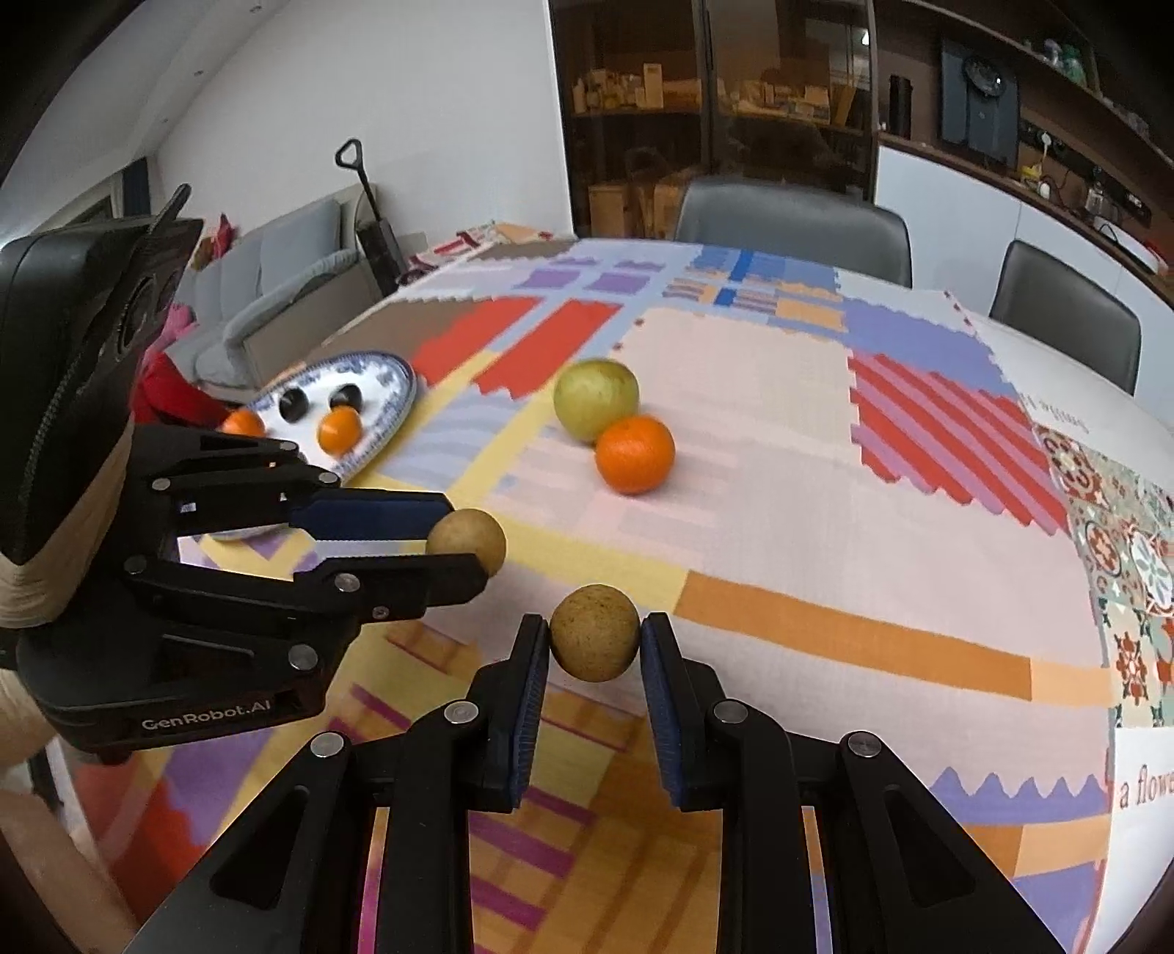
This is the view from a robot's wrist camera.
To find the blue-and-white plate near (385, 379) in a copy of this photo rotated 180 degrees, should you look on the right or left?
right
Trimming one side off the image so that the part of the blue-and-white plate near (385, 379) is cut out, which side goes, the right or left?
left
